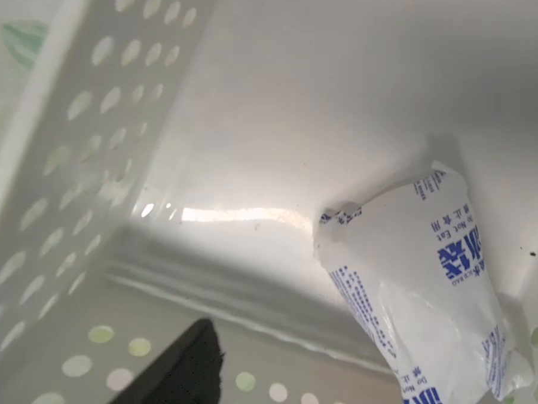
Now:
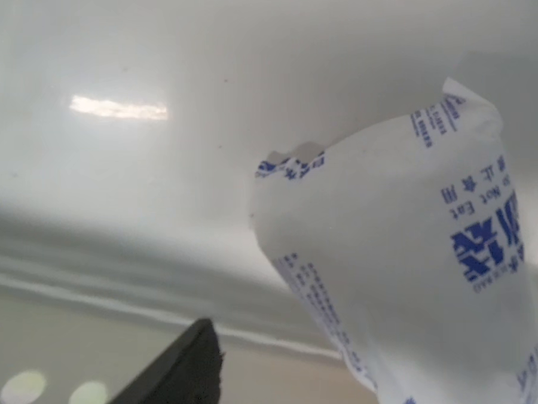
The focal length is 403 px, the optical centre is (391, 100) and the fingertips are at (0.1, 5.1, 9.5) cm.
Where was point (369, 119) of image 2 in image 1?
[387, 187]
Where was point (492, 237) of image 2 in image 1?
[462, 252]
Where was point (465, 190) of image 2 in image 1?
[445, 223]
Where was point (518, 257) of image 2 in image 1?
[479, 266]
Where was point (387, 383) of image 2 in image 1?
[402, 354]
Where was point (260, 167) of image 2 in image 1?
[322, 218]
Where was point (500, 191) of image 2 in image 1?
[466, 224]
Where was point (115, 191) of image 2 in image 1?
[236, 236]
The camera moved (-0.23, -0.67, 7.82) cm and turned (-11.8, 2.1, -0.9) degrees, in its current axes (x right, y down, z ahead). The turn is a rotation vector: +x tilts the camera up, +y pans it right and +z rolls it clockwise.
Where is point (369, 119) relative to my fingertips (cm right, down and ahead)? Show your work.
In image 1: (387, 187)
Lens distortion: small, but non-square pixels can throw off triangulation
Estimated depth: about 12.2 cm
Right of the camera = (x - centre x) * depth / focal length = (369 - 391) * 12.2 / 403 = -0.7 cm
Down from the camera = (y - centre y) * depth / focal length = (119 - 100) * 12.2 / 403 = 0.6 cm
From the fingertips = (right, down, depth) - fingertips = (-0.7, 0.6, 12.2) - (0.1, 5.1, 9.5) = (-0.8, -4.5, 2.7) cm
Between the fingers? no
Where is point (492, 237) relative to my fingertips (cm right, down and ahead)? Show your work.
In image 1: (462, 252)
Lens distortion: small, but non-square pixels can throw off triangulation
Estimated depth: about 10.0 cm
Right of the camera: about 2.5 cm
Down from the camera: about 3.1 cm
From the fingertips = (right, down, depth) - fingertips = (2.5, 3.1, 10.0) - (0.1, 5.1, 9.5) = (2.4, -2.0, 0.5) cm
Between the fingers? maybe
